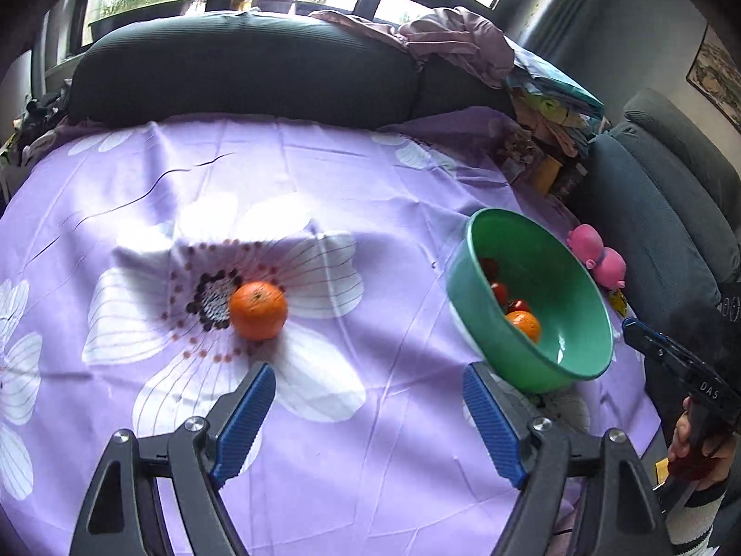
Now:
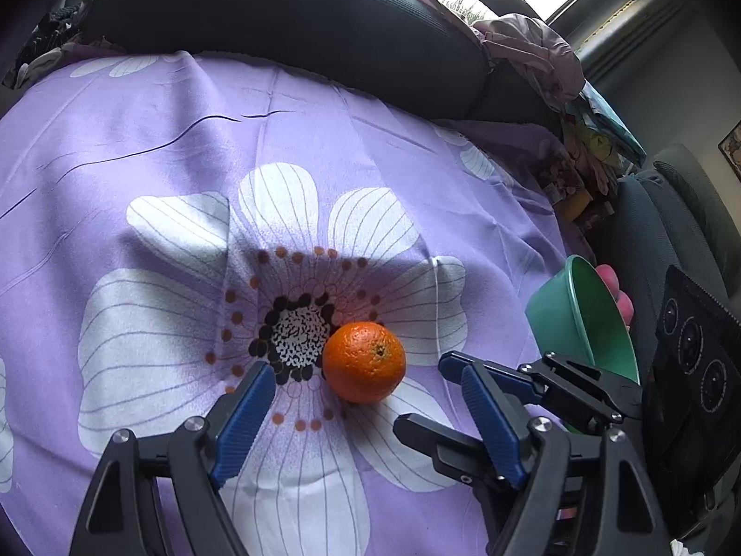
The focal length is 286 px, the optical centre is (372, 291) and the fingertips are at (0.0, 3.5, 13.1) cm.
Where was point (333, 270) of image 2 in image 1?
[238, 252]
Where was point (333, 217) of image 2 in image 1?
[242, 220]
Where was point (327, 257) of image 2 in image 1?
[233, 245]
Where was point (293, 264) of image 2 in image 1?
[210, 252]
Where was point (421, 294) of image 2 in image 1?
[312, 262]
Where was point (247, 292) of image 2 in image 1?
[182, 273]
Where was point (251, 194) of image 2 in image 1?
[189, 216]
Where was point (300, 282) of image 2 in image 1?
[216, 263]
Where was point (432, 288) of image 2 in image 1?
[320, 255]
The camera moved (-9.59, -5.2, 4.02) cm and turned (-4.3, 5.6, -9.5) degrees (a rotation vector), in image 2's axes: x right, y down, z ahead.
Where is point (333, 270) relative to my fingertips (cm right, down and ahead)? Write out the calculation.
Same point in image 1: (238, 252)
Lens distortion: too large to triangulate
Estimated depth ≈ 14.9 cm
Right of the camera = (x − centre x) × depth ÷ focal length = (333 − 372) × 14.9 ÷ 286 = -2.0 cm
Down from the camera = (y − centre y) × depth ÷ focal length = (270 − 291) × 14.9 ÷ 286 = -1.1 cm
Offset = (right, down, depth) − fingertips = (-2.0, -1.1, 14.9) − (0.0, 3.5, 13.1) = (-2.0, -4.6, 1.8) cm
Would closing now pinch that exact spot? no
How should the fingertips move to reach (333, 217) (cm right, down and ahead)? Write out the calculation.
Same point in image 1: (242, 220)
Lens distortion: too large to triangulate
Estimated depth ≈ 17.0 cm
Right of the camera = (x − centre x) × depth ÷ focal length = (333 − 372) × 17.0 ÷ 286 = -2.3 cm
Down from the camera = (y − centre y) × depth ÷ focal length = (217 − 291) × 17.0 ÷ 286 = -4.4 cm
Offset = (right, down, depth) − fingertips = (-2.3, -4.4, 17.0) − (0.0, 3.5, 13.1) = (-2.3, -7.9, 3.9) cm
Would closing now pinch that exact spot? no
